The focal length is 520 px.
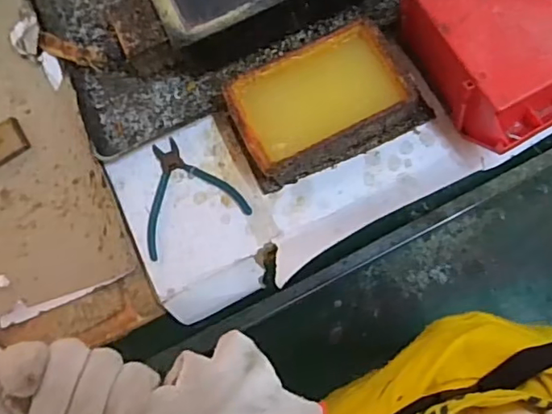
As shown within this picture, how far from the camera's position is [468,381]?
0.447 metres

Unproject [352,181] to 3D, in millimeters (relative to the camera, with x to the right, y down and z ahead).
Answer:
(97, -32, 641)

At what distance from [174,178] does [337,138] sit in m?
0.219

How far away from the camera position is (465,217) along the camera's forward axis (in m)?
1.429

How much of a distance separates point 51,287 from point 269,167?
33.1cm

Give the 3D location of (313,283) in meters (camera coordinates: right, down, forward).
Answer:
(0.098, 0.182, 1.298)

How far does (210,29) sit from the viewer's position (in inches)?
25.32

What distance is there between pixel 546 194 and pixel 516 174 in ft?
0.732

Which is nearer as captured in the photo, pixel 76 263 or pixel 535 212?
pixel 76 263

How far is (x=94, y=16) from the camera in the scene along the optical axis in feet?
2.620

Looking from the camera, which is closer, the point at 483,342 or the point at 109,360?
the point at 109,360

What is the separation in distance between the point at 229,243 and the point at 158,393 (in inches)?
12.72

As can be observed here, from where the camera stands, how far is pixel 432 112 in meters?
0.635

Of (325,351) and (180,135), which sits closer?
(180,135)

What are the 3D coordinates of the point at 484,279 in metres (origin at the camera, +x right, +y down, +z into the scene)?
(0.578, 0.201, 1.386)

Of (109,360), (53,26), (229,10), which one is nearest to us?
(109,360)

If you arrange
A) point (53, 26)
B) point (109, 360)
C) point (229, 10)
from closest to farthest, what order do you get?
1. point (109, 360)
2. point (229, 10)
3. point (53, 26)

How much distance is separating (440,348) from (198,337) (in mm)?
945

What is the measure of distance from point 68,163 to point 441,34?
1.694ft

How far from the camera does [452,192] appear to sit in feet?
4.563

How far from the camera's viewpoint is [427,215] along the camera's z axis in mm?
1282

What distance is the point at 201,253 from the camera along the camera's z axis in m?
0.658

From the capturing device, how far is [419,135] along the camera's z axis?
25.07 inches
